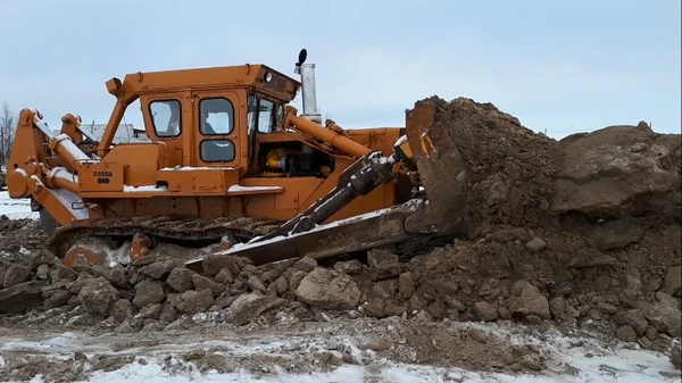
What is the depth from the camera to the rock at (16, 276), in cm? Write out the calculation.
Edge pixels: (2, 279), (31, 269)
Actual size across the line of sight ≈ 30.5 cm
Size in the image = sqrt((31 - 2)^2 + (279 - 269)^2) = 31 px
Focal length ≈ 590 px
Distance from the camera = focal length * actual size / size in the image = 590 * 30.5 / 31 = 580.5 cm
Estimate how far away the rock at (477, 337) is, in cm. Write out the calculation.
Edge pixels: (467, 331), (487, 340)
Actual size across the line of sight ≈ 16.0 cm
Size in the image = sqrt((487 - 467)^2 + (340 - 331)^2) = 22 px
Distance from the camera = focal length * actual size / size in the image = 590 * 16.0 / 22 = 429.1 cm
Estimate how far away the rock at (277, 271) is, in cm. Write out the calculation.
Edge pixels: (261, 273), (297, 261)
Actual size across the line of sight ≈ 35.3 cm
Size in the image = sqrt((297 - 261)^2 + (273 - 261)^2) = 38 px
Distance from the camera = focal length * actual size / size in the image = 590 * 35.3 / 38 = 548.1 cm
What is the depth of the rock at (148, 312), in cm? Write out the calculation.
Edge pixels: (135, 317), (161, 304)
Actual size across the line of sight ≈ 26.4 cm
Size in the image = sqrt((161 - 135)^2 + (317 - 304)^2) = 29 px
Distance from the camera = focal length * actual size / size in the image = 590 * 26.4 / 29 = 537.1 cm
